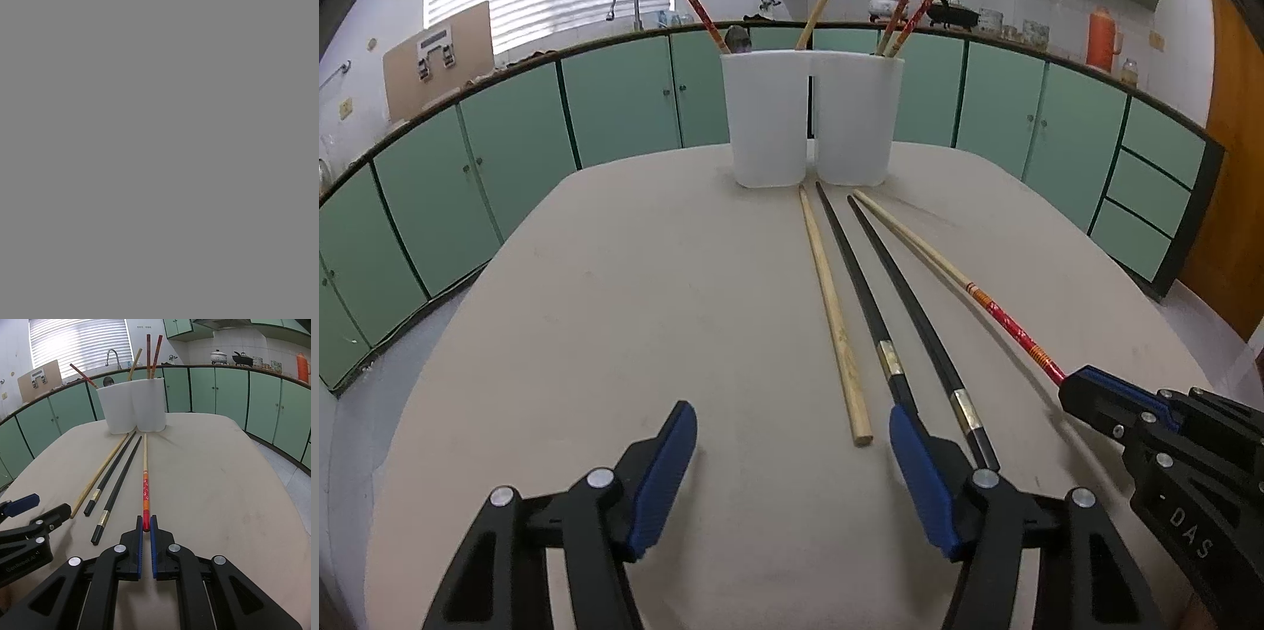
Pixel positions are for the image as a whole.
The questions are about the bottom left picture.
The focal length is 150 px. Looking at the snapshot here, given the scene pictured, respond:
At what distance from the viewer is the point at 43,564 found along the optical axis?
0.216 ft

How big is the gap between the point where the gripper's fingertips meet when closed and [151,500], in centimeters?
3.9

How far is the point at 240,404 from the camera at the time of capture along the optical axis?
4.196ft

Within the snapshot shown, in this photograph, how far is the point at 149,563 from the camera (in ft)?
0.35

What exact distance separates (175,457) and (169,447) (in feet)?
0.12

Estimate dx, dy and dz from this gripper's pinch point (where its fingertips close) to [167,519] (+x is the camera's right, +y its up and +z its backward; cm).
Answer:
(2.0, -0.1, -1.5)

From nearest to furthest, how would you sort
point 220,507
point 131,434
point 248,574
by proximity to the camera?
point 248,574
point 220,507
point 131,434

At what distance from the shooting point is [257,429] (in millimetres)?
1235

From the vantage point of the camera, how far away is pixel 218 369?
49.83 inches

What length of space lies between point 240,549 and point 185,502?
0.08 m

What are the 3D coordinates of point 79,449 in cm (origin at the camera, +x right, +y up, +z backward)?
(-17.5, 6.0, -30.7)

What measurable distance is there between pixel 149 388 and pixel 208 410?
181.2cm

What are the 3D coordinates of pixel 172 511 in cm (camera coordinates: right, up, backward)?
(1.8, -3.8, -14.8)

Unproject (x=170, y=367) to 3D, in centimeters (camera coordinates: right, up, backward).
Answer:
(21.9, 139.6, -153.7)

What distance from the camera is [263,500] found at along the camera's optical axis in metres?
0.14

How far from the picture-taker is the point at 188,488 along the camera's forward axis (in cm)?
17.2

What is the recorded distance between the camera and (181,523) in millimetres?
136

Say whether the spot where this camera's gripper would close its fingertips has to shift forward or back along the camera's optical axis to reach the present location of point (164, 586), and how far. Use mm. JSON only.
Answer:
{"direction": "back", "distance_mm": 38}

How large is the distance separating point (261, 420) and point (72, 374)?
2358mm

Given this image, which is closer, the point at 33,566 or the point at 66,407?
the point at 33,566

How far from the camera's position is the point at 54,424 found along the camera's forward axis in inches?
48.98

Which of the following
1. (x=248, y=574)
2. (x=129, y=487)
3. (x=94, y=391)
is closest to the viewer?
(x=248, y=574)

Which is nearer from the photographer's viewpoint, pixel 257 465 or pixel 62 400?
pixel 257 465

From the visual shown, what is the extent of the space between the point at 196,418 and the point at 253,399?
51.13 inches

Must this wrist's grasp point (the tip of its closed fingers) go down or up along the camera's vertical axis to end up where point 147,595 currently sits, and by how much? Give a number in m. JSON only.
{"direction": "down", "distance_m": 0.048}

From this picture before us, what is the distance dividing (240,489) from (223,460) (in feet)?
0.21

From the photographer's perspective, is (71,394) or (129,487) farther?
(71,394)
